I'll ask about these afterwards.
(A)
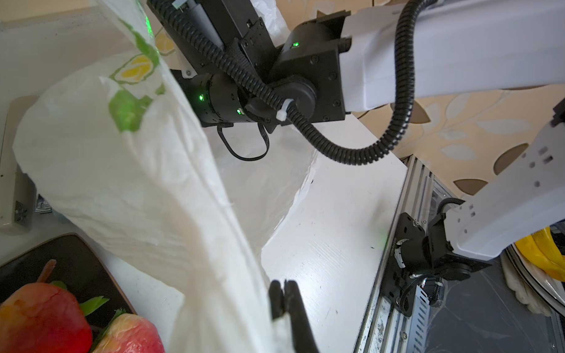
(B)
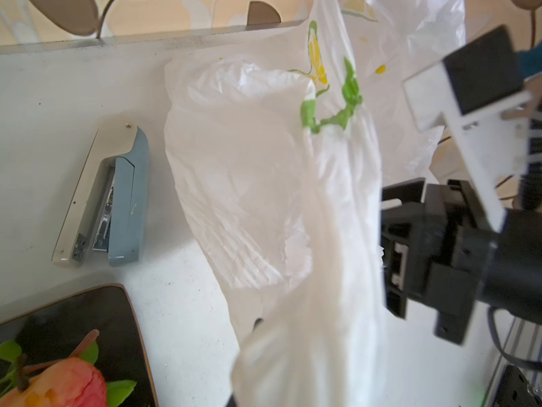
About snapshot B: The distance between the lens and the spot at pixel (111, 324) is 20.7 cm.
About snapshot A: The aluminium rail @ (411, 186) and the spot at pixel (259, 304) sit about 59.1 cm from each other.
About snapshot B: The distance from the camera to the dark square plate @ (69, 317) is 19.8 cm.
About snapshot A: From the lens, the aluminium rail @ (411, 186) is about 55.2 cm away.
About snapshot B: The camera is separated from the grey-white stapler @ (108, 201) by 23.0 cm.
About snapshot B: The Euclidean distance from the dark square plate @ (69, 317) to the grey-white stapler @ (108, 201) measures 10.1 cm.
